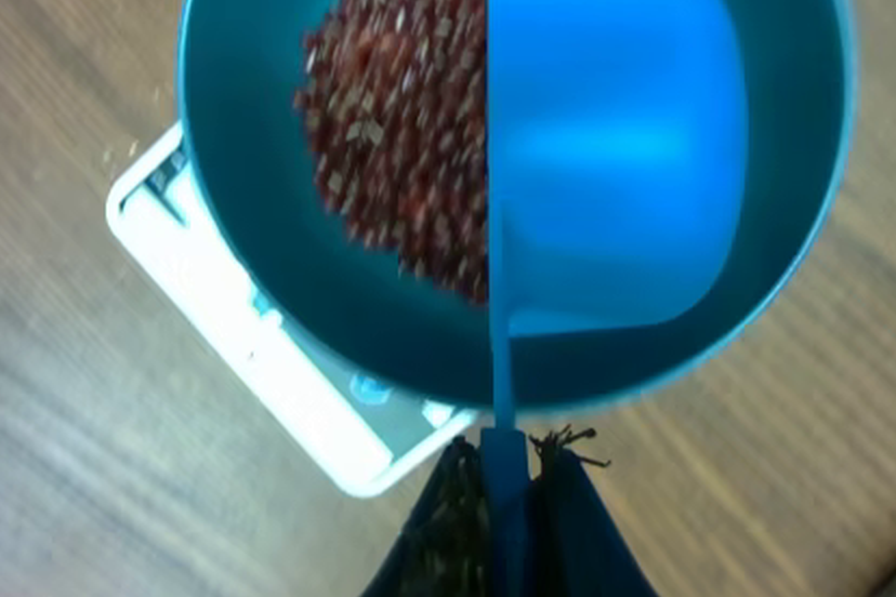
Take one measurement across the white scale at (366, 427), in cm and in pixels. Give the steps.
True span ≈ 15.4 cm
Edges: (124, 173), (419, 462)
Span in pixels = √((419 - 124)² + (462 - 173)²) = 413 px
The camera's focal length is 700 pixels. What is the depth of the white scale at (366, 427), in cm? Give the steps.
Distance = focal length × true span / span in pixels = 700 × 15.4 / 413 = 26.1 cm
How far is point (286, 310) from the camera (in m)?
0.18
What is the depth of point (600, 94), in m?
0.18
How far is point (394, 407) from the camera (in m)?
0.26
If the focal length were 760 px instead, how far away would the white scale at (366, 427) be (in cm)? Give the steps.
Distance = focal length × true span / span in pixels = 760 × 15.4 / 413 = 28.3 cm
